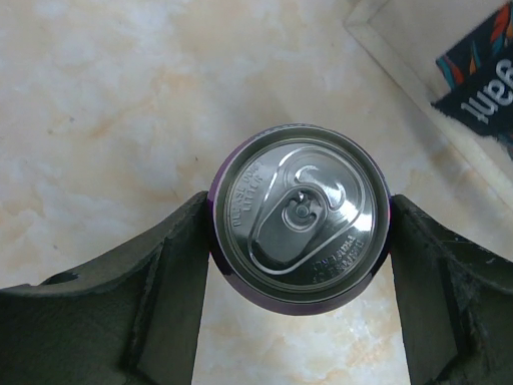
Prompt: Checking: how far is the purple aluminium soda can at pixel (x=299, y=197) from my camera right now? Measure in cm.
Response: 12.5

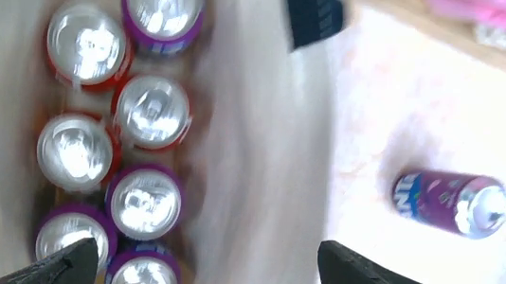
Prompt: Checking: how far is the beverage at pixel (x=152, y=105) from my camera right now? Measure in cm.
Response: 27.9

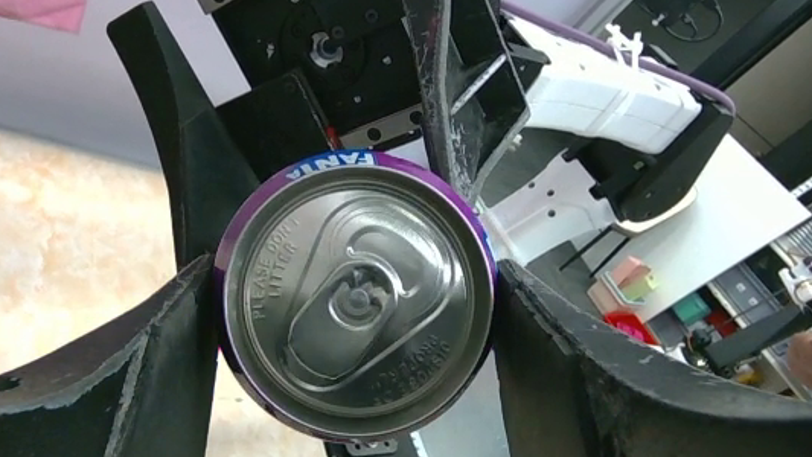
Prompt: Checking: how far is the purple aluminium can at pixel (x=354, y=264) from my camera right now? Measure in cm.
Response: 12.0

